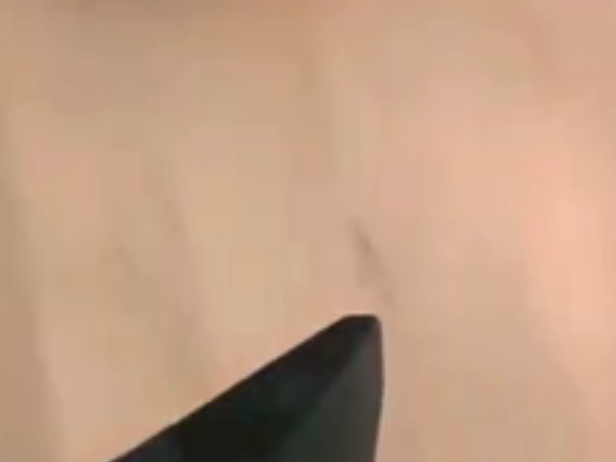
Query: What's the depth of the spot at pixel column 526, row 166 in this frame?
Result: It's about 25.0 cm away.
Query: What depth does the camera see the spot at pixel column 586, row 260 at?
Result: It's 24.2 cm away.
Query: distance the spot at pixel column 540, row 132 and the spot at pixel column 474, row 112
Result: Best guess: 1.9 cm.
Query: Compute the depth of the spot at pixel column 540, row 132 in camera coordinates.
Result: Maybe 25.1 cm.
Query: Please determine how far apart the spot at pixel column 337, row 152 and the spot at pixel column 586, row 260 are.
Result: They're about 7.6 cm apart.
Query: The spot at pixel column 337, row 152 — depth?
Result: Around 26.5 cm.
